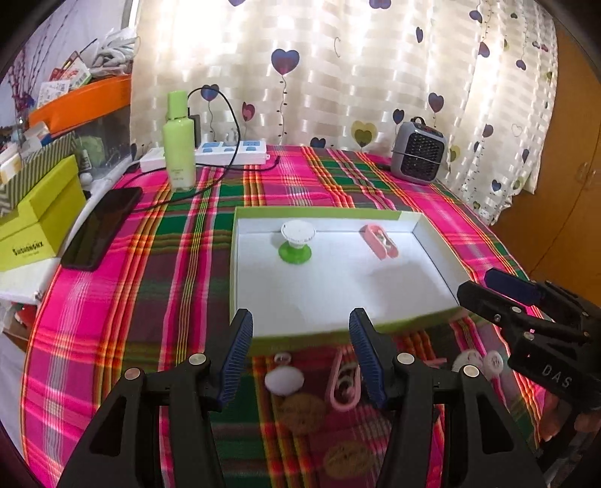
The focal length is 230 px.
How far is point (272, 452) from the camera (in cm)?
10.9
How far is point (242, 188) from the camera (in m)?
0.33
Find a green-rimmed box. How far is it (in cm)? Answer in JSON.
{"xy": [299, 305], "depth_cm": 19.7}
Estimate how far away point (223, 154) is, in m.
0.37
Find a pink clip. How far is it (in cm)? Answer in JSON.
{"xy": [376, 238], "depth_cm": 25.3}
